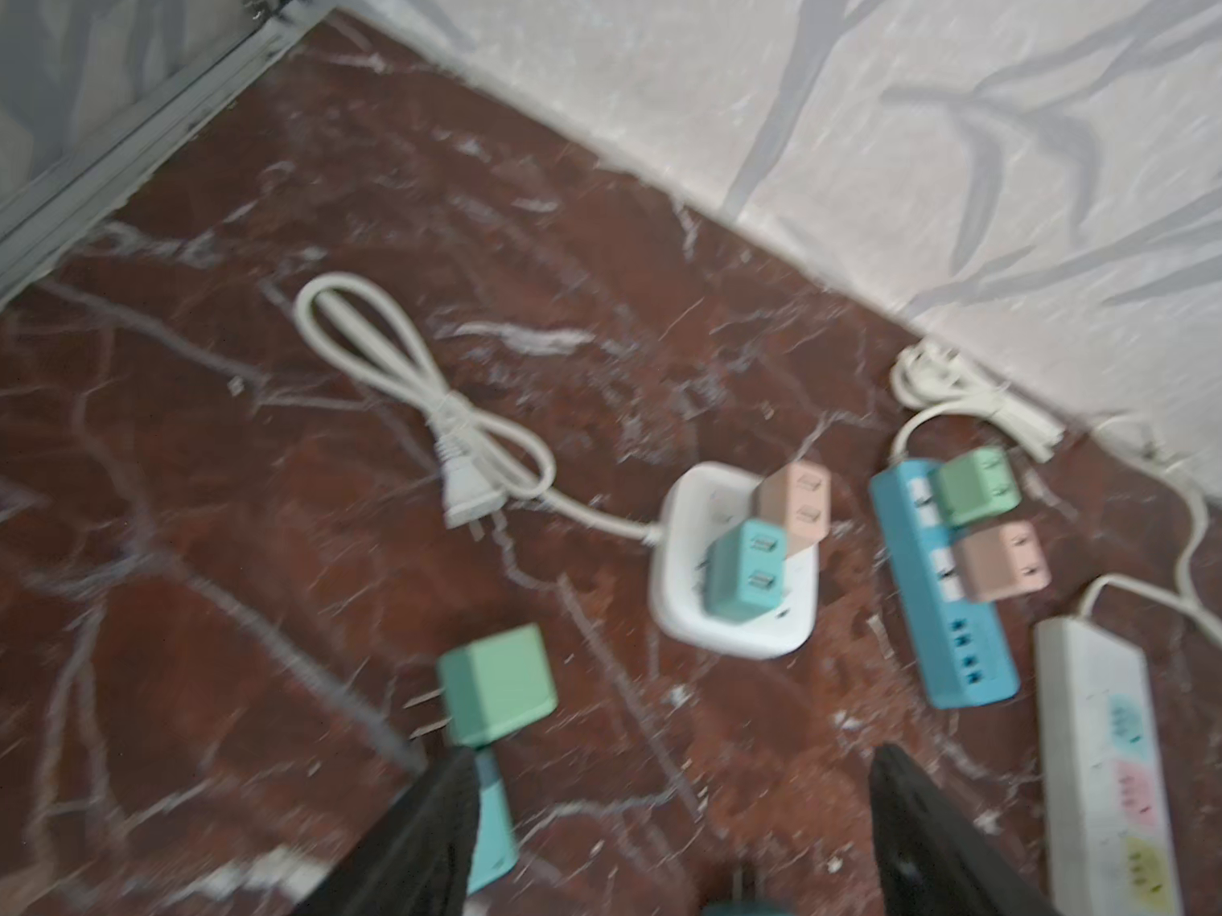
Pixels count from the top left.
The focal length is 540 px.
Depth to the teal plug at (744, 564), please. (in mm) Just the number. 268
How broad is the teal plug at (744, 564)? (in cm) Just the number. 4.3
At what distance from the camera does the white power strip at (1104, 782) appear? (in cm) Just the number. 36.4
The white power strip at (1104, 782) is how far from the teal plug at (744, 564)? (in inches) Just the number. 12.3
